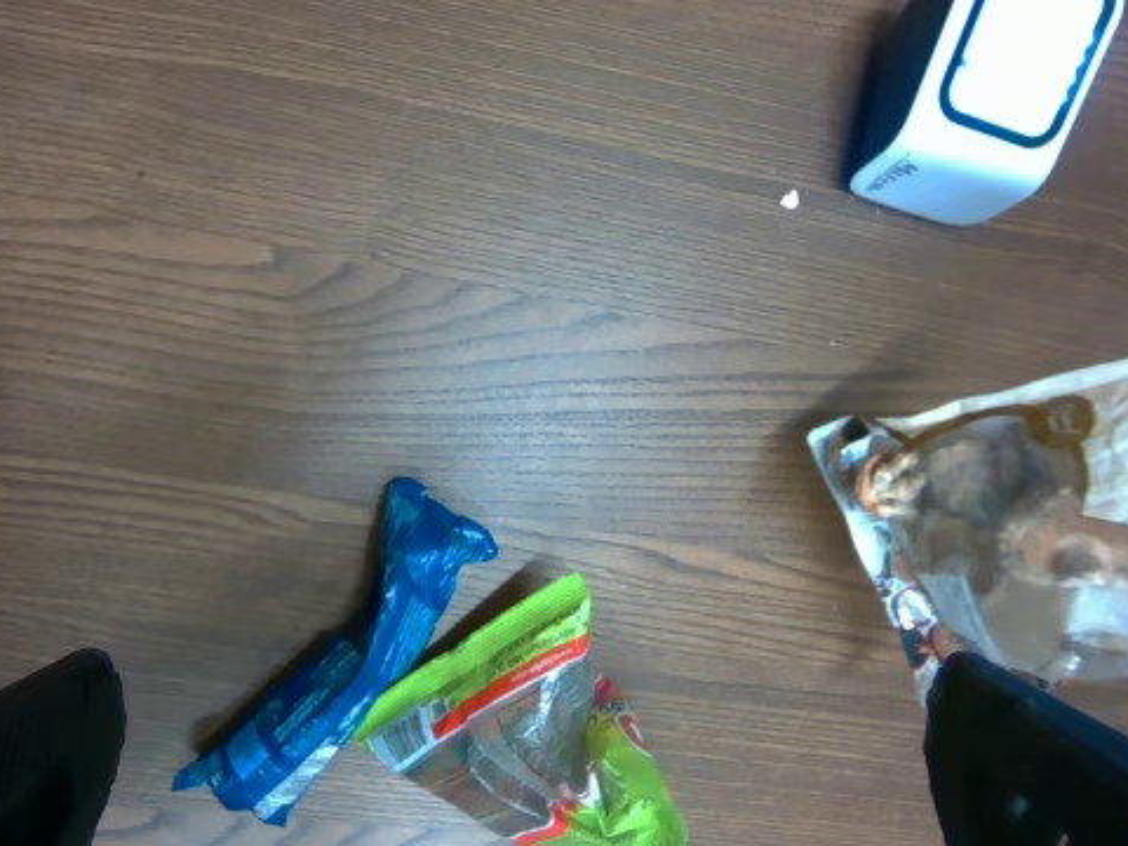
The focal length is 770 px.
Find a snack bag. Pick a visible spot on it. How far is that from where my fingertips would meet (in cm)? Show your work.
Where the fingertips would meet: pixel (509, 696), depth ≈ 9.5 cm
Snack bag: pixel (501, 727), depth ≈ 34.5 cm
Ahead = object depth − fingertip depth = 34.5 − 9.5 = 25.0 cm
Right of the fingertips ≈ -0.6 cm
Down from the fingertips ≈ 10.3 cm
Straight-line distance = √(ahead² + right² + down²) = √(25.0² + (-0.6)² + 10.3²) = 27.0 cm
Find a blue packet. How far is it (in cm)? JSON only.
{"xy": [266, 760], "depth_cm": 34.1}
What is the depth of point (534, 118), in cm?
41.2
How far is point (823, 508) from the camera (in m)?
0.43
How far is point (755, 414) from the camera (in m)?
0.43
